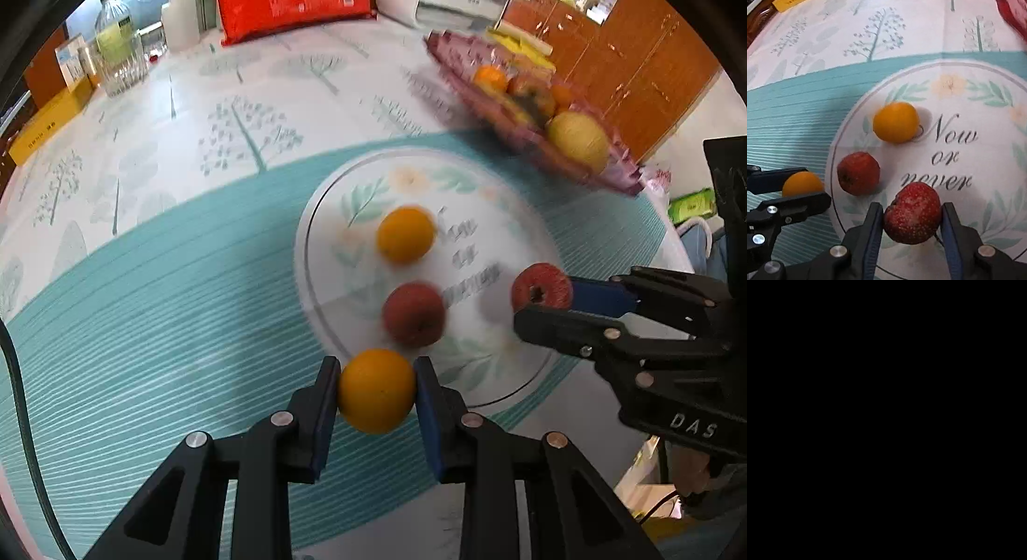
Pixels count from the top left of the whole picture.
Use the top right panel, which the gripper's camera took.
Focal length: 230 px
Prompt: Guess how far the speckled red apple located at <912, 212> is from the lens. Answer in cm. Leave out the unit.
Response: 10.1

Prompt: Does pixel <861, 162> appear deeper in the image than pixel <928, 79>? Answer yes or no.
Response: No.

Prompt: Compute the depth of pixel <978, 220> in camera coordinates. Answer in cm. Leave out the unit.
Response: 13.5

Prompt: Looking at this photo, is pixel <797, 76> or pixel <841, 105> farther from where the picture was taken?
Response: pixel <797, 76>

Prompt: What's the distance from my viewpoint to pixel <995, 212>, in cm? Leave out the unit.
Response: 13.2

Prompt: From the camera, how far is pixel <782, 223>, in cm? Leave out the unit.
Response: 12.4

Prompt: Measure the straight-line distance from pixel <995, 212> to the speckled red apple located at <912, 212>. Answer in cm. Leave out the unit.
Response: 7.0

